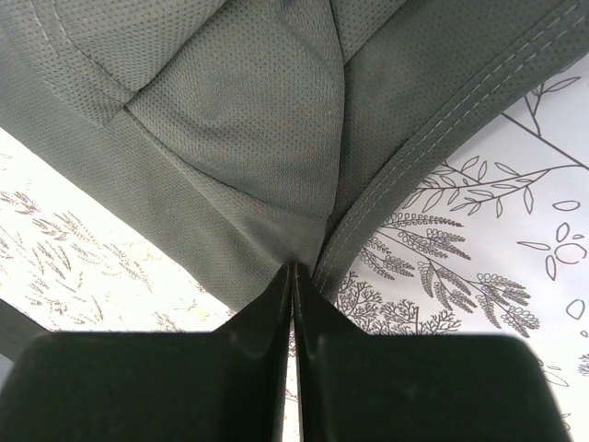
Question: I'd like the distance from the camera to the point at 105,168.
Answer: 16.1 cm

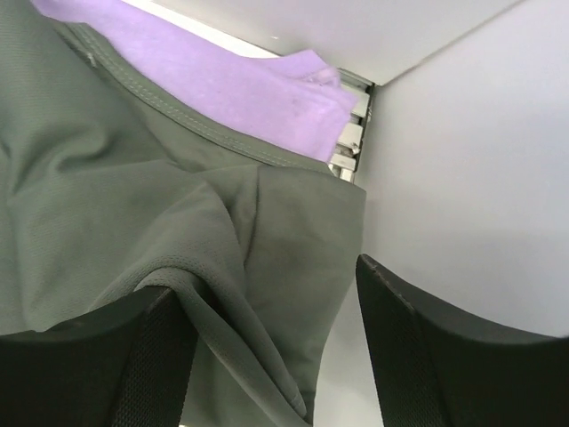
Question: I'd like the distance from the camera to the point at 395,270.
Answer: 23.6 cm

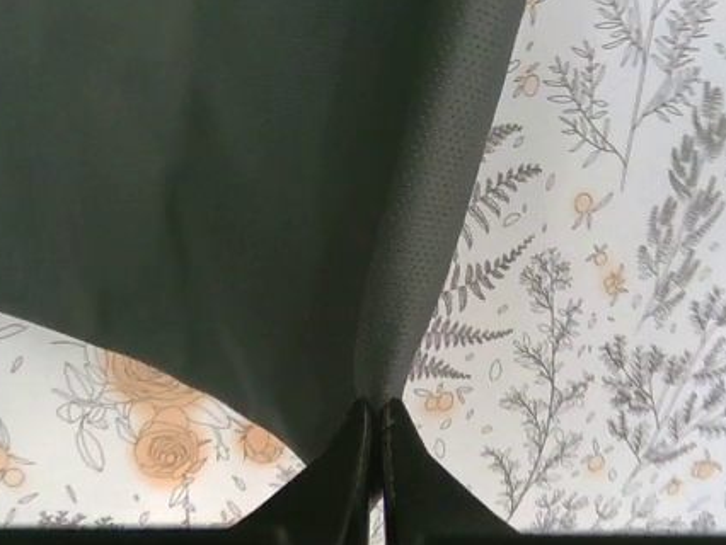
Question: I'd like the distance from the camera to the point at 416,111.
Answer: 14.2 cm

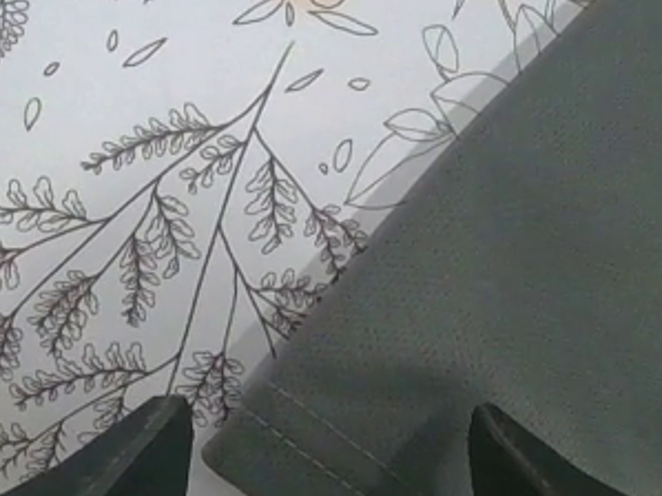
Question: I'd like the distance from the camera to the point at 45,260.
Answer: 16.6 cm

